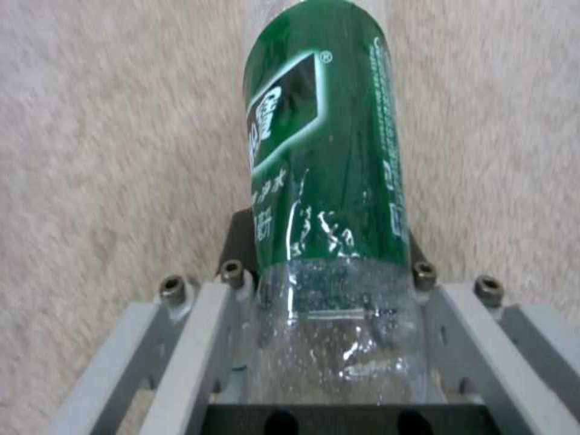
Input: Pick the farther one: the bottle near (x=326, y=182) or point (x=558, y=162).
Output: point (x=558, y=162)
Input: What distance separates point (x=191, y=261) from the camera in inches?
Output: 5.1
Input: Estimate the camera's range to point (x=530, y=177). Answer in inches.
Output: 5.8
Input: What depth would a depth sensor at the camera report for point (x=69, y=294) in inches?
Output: 4.7
